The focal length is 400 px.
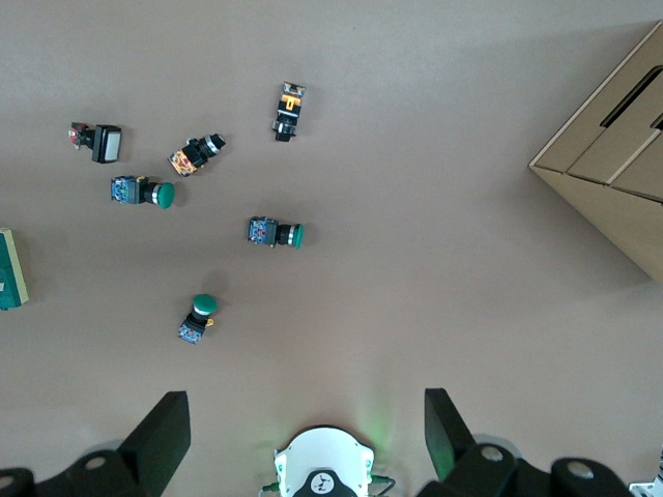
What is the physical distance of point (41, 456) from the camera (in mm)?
757

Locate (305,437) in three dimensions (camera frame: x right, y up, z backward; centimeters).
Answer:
(-5.4, -34.8, -74.1)

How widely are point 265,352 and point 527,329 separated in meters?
0.458

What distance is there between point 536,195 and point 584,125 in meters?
0.117

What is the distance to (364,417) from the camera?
750mm

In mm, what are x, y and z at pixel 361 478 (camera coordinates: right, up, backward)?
(48, -404, -702)

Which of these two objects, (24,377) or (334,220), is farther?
(24,377)

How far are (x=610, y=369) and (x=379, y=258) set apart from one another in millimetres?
491

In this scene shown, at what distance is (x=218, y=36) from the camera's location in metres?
0.526

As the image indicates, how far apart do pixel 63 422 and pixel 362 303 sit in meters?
0.596

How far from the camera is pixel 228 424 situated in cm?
74.5

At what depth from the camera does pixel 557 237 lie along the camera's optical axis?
2.098ft

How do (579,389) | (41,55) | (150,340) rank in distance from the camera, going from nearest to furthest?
1. (41,55)
2. (150,340)
3. (579,389)

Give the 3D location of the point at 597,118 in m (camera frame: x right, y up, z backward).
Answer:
(0.346, 0.173, -0.521)

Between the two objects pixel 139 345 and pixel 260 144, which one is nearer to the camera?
pixel 260 144

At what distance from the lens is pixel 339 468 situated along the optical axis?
0.689 metres

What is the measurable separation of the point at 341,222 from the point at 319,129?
0.461 feet

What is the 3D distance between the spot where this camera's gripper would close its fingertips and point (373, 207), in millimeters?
471

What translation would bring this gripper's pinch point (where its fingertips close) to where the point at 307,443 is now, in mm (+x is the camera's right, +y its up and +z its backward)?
(-38, -295, -567)

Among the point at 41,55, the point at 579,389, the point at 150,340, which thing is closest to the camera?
the point at 41,55

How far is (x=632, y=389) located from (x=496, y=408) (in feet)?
0.844

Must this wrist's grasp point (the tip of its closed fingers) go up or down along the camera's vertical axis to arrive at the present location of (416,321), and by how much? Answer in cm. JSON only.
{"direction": "down", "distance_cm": 6.2}

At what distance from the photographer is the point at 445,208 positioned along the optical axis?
0.617m

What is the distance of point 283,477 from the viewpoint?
71.9 centimetres

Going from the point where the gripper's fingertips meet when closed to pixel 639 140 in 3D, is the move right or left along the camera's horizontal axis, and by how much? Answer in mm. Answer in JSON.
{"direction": "right", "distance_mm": 344}

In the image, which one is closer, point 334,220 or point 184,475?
point 334,220

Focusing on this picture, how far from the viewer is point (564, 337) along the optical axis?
27.70 inches
